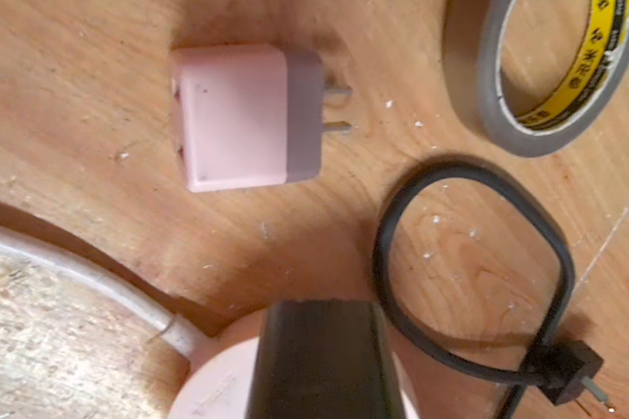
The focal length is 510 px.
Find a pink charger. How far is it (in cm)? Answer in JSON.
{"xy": [241, 115], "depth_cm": 15.7}
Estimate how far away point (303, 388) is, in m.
0.083
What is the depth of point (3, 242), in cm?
16.1
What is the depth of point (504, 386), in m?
0.318
